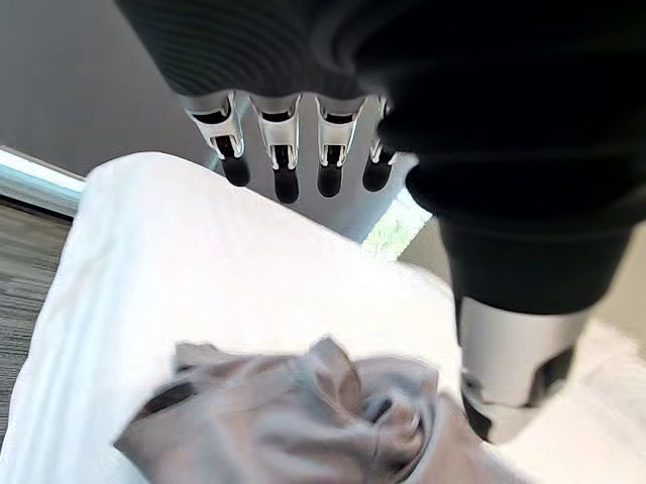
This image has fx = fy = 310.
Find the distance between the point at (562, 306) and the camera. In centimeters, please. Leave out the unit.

6.5

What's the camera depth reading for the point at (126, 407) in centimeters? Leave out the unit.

21.6

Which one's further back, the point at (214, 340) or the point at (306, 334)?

point at (306, 334)

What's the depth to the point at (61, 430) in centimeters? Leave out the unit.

19.7

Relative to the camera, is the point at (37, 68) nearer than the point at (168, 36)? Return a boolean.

False

